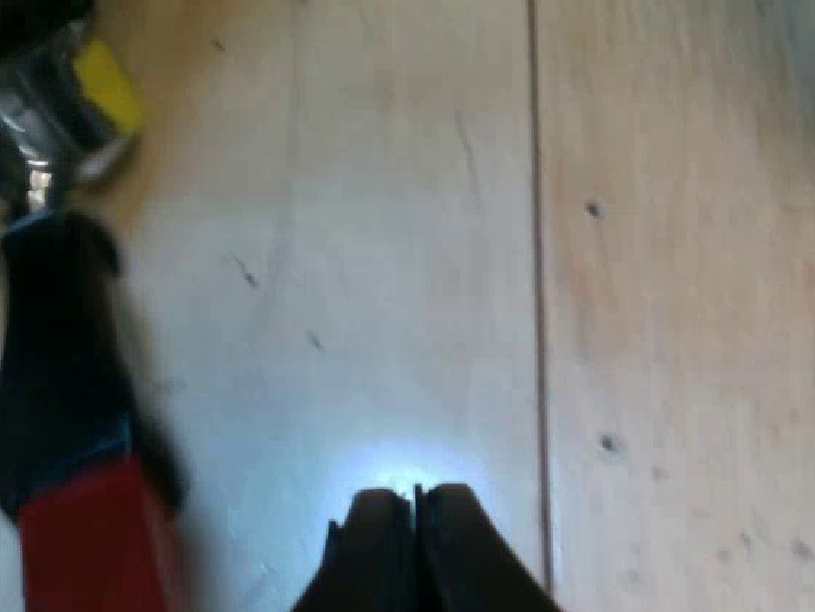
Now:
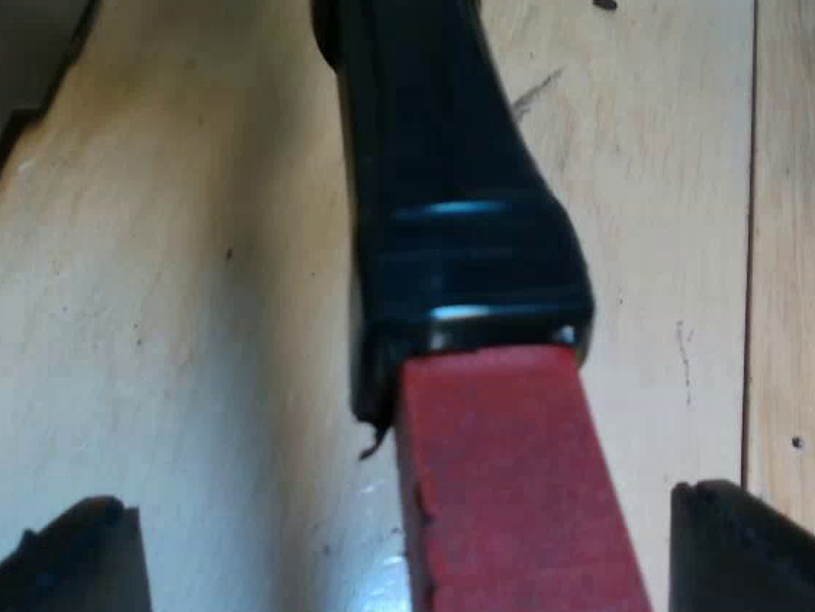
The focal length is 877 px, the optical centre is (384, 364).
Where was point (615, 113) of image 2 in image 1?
out of view
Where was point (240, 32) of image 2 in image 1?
out of view
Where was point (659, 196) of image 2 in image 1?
out of view
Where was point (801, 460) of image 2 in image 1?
[596, 227]
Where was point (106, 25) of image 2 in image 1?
out of view
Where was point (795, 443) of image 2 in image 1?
[589, 209]
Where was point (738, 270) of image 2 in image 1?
[515, 28]
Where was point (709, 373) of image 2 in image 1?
[491, 152]
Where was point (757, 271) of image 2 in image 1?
[536, 26]
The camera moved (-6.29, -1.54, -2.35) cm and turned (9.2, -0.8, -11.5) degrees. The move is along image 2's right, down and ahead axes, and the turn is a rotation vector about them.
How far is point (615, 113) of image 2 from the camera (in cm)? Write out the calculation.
In image 1: out of view, so can't triangulate
Depth ≈ 33.4 cm
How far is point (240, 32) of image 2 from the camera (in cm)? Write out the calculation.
In image 1: out of view, so can't triangulate
Depth ≈ 33.8 cm
